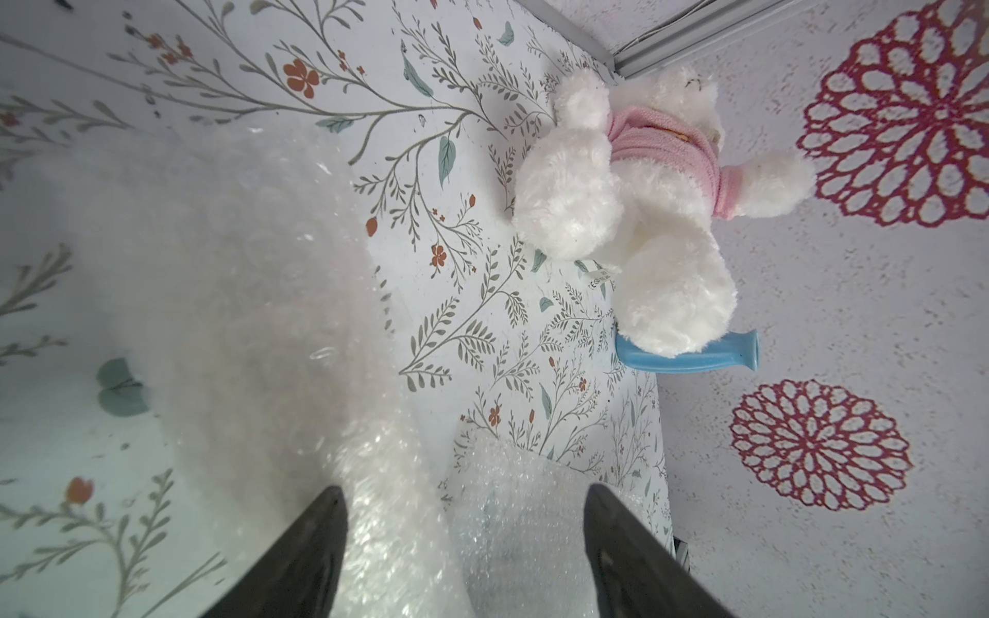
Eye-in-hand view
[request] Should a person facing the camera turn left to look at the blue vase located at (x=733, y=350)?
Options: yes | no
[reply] yes
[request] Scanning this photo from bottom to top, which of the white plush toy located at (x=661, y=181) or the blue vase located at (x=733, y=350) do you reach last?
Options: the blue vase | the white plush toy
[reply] the white plush toy
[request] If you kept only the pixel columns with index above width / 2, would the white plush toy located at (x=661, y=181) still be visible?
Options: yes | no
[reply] yes
